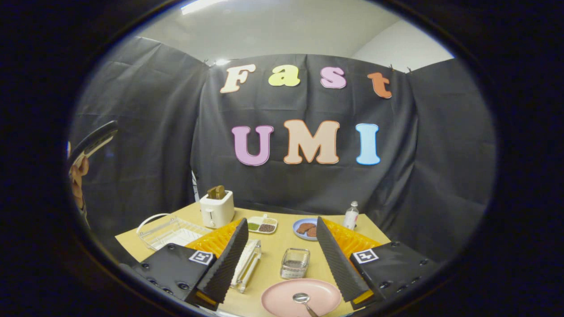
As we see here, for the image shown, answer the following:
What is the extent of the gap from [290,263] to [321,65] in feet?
4.314

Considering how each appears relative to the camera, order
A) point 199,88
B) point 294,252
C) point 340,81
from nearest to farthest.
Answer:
point 294,252 < point 340,81 < point 199,88

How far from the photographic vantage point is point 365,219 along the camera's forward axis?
65.8cm

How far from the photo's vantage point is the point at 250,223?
2.102 feet

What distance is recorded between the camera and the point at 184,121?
0.933 m

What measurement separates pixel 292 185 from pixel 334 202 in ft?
0.976

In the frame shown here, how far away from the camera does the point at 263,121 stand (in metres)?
0.950

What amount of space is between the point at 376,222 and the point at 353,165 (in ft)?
1.602

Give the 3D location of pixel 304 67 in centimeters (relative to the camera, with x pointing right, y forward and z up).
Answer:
(16.3, 88.0, 78.3)

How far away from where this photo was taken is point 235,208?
82.5 cm

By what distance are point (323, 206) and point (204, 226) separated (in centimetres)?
71.4

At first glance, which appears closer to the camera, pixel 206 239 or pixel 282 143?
pixel 206 239

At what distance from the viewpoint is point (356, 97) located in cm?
81.8

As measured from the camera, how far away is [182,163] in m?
0.940

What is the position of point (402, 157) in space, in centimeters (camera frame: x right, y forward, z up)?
(78.4, 71.6, 1.7)

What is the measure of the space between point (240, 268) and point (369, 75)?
143.8cm

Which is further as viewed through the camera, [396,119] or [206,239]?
[396,119]

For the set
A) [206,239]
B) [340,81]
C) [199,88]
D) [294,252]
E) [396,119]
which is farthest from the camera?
[199,88]

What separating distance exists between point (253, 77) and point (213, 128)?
552 millimetres

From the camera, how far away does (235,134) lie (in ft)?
3.242

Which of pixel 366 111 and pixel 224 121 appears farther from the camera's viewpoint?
pixel 224 121

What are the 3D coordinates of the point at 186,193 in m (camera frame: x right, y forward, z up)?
(-0.763, 0.953, -0.312)

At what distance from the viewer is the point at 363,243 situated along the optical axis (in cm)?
7.8
